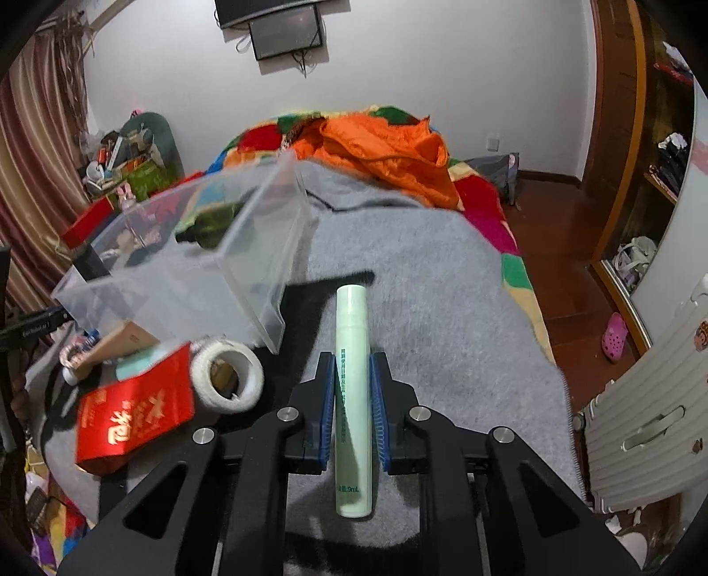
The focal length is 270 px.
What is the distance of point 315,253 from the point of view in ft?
0.743

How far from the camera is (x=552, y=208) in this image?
137.2cm

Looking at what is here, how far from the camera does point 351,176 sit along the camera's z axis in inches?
17.18

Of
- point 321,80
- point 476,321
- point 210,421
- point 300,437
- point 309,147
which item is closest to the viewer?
point 300,437

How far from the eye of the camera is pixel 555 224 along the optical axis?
49.38 inches

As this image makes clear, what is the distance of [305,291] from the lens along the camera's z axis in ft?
0.652

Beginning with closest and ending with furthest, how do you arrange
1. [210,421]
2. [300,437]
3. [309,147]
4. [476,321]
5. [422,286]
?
1. [300,437]
2. [210,421]
3. [476,321]
4. [422,286]
5. [309,147]

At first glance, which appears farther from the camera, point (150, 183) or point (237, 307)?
point (150, 183)

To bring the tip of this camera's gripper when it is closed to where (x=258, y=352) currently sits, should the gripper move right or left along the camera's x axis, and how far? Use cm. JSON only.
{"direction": "left", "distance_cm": 6.0}

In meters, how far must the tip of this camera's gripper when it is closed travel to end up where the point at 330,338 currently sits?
0.043

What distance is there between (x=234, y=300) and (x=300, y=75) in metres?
1.724

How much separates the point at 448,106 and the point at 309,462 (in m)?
1.887

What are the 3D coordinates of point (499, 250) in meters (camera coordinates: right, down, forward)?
(0.294, -0.085, 0.470)

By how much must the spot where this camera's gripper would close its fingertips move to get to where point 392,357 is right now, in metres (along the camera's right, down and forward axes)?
(0.024, 0.000, 0.023)

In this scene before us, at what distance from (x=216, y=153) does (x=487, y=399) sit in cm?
205.6

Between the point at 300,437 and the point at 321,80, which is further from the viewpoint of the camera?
the point at 321,80

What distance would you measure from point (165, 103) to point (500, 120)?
7.527 ft

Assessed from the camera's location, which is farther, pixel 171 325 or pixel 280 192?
pixel 280 192

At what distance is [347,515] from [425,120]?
0.727 metres

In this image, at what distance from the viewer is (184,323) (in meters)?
0.156

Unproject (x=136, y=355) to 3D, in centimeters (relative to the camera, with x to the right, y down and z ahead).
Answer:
(-16.4, 4.7, 16.0)

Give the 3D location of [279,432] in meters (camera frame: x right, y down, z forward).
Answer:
(-0.020, 0.039, 0.069)

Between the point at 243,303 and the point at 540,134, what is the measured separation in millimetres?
2208

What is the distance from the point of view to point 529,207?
1384 mm

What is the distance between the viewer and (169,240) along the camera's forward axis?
287mm

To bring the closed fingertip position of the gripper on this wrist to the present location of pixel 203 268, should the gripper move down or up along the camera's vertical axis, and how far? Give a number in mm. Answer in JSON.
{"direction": "up", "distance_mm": 49}

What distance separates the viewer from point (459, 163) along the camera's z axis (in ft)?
2.170
